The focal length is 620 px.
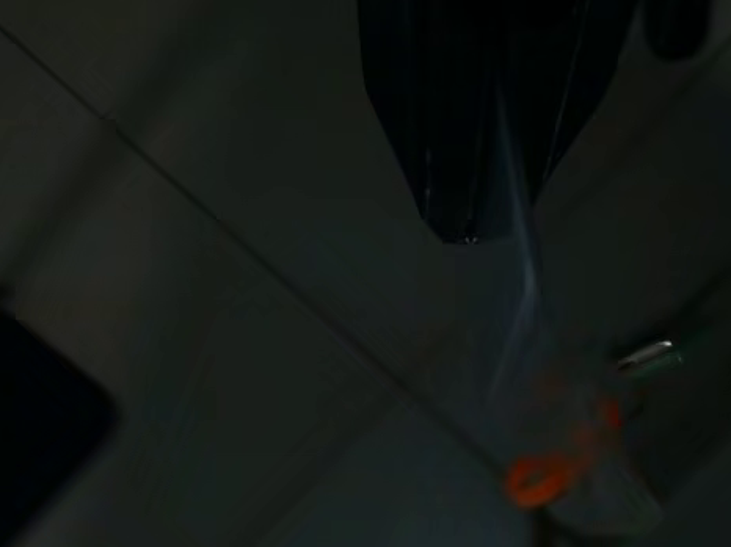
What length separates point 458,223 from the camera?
0.301ft

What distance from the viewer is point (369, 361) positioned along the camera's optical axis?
0.75 m

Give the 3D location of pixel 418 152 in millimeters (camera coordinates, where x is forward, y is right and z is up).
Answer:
(82, 7, 16)

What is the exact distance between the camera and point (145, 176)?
69.2cm

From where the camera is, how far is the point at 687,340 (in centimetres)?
72.2

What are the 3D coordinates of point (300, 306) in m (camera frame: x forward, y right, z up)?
(0.735, -0.074, -0.039)

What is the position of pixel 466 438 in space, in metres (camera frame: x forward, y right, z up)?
(0.771, 0.128, -0.209)

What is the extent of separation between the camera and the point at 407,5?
7.1cm

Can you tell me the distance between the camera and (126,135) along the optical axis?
683 mm

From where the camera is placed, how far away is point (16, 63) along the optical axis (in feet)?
2.19

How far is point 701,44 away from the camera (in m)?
0.65

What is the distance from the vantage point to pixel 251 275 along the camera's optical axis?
724 millimetres
